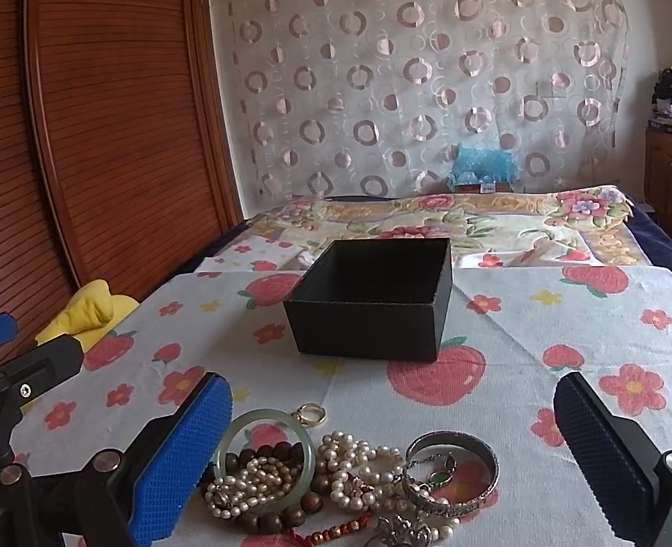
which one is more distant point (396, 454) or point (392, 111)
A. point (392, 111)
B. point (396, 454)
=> A.
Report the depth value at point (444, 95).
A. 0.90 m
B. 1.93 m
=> B.
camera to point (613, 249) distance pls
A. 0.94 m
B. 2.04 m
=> A.
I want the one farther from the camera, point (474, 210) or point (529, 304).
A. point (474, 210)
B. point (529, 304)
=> A.
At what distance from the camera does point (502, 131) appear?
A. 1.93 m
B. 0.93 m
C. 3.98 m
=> A.
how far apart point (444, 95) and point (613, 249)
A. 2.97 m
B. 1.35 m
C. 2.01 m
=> B.
